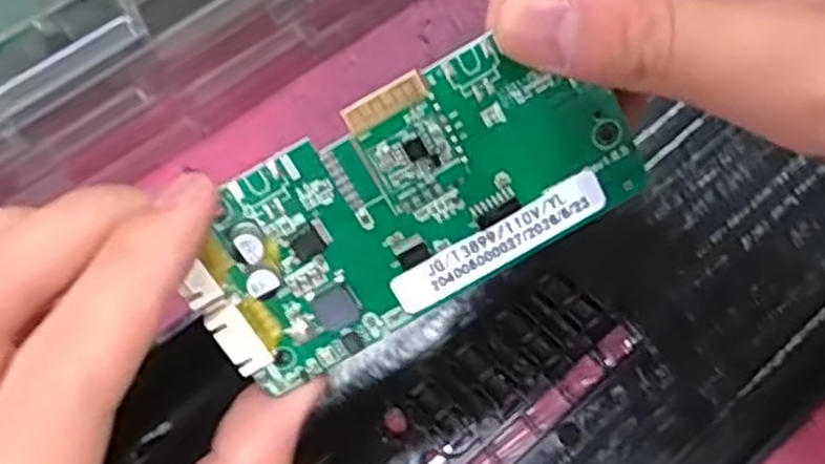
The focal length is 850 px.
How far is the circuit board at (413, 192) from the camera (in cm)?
17.2
